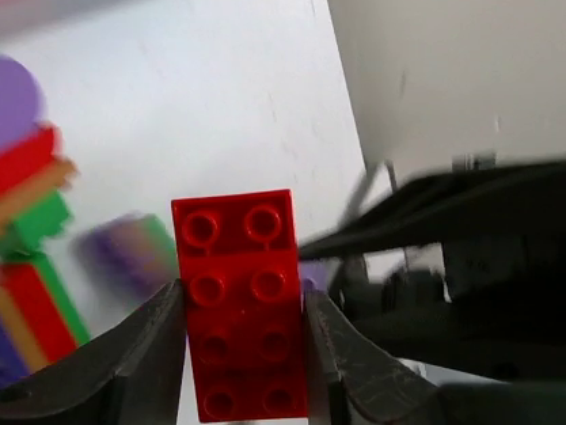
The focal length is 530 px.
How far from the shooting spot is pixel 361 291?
0.658 meters

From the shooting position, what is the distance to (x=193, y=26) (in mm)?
439

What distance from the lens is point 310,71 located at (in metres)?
0.652

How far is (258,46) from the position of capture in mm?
538

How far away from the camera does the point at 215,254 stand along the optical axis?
0.464 ft

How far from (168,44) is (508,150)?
1.962 feet

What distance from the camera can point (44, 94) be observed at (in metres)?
0.303

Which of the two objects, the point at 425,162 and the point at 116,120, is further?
the point at 425,162

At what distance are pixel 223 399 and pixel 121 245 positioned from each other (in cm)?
19.2

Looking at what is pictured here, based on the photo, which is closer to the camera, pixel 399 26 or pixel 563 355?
pixel 563 355

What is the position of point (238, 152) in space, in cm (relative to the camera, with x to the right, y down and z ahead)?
(-4.1, -5.4, 49.1)

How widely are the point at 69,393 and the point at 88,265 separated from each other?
10.45 inches

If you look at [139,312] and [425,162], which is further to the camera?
[425,162]

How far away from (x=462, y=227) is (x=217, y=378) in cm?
9.6

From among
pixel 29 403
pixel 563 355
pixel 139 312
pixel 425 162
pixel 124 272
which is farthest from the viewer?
pixel 425 162

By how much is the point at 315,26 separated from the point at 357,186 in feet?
0.779

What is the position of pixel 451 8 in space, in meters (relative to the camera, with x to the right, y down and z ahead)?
(0.231, -0.280, 0.754)

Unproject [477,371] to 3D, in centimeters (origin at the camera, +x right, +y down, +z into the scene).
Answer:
(6.8, 5.6, 18.6)

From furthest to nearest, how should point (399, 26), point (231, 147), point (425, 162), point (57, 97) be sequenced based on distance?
point (425, 162), point (399, 26), point (231, 147), point (57, 97)

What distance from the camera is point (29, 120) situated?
256 millimetres

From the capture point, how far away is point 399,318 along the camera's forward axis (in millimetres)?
218

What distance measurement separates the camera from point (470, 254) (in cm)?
22.6

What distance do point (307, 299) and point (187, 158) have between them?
0.307m
